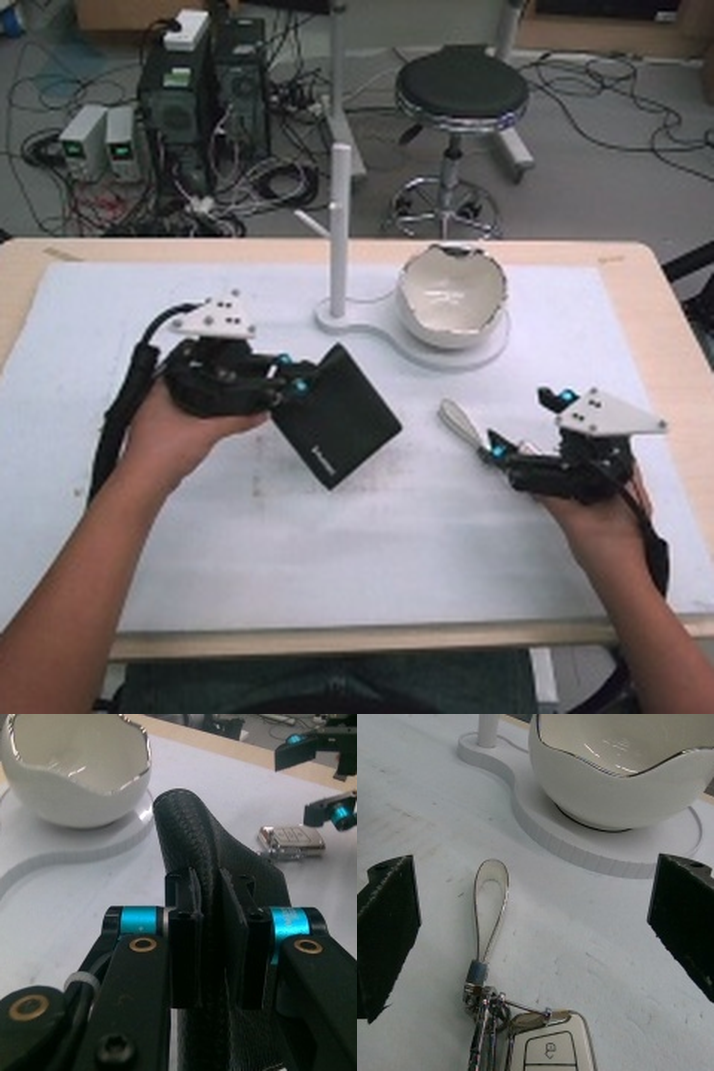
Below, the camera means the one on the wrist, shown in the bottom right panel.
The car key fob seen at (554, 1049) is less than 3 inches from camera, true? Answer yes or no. no
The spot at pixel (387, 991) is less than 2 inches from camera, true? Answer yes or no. no
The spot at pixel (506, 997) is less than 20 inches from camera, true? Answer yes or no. yes
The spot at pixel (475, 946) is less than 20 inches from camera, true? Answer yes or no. yes
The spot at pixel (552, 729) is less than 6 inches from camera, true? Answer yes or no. no
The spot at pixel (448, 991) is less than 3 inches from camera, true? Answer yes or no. no
